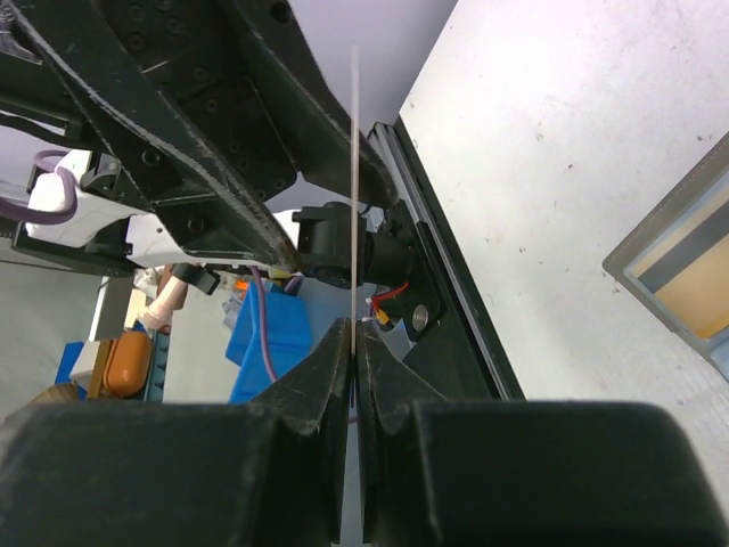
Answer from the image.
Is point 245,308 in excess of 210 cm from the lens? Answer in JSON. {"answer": false}
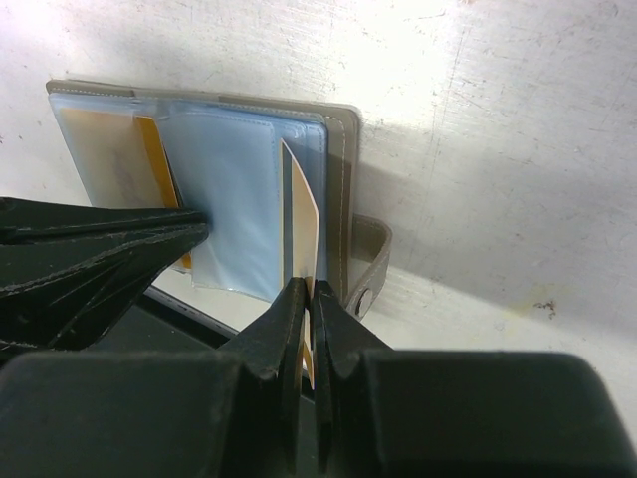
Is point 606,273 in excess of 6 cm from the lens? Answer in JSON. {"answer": true}
